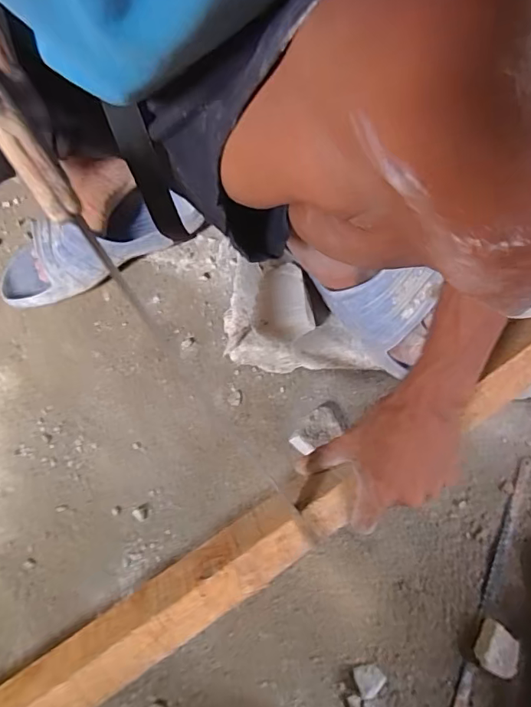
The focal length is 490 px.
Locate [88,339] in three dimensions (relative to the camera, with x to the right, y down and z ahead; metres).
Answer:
(-0.217, -0.017, 0.609)

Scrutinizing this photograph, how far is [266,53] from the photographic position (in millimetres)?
235

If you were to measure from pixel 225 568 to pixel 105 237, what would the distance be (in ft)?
1.369

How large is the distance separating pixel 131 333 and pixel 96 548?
24.7 cm

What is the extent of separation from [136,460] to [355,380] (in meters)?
0.266

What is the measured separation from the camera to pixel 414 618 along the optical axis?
1.576 ft

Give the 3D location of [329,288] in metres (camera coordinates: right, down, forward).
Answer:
(0.063, -0.064, 0.478)

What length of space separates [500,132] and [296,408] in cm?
47.7

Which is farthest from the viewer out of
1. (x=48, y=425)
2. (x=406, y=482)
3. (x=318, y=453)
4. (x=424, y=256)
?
(x=48, y=425)

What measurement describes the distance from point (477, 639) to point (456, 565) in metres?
0.066

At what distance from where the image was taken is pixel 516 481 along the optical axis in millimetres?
525

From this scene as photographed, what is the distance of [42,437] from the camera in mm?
567

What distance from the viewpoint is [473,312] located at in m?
0.340

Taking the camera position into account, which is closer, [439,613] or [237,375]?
[439,613]

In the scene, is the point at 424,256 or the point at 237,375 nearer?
the point at 424,256

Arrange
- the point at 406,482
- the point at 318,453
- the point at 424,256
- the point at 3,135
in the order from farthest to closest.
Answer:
the point at 318,453, the point at 406,482, the point at 3,135, the point at 424,256

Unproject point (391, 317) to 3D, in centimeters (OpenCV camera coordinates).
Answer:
(12.1, -3.5, 46.5)

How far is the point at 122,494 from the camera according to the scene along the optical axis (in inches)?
21.25

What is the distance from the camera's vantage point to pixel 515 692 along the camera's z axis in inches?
17.78

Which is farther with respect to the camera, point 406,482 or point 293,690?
point 293,690

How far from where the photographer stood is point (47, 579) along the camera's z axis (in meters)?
0.512

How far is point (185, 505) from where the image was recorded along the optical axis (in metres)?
0.532

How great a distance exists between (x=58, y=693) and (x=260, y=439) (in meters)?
0.283
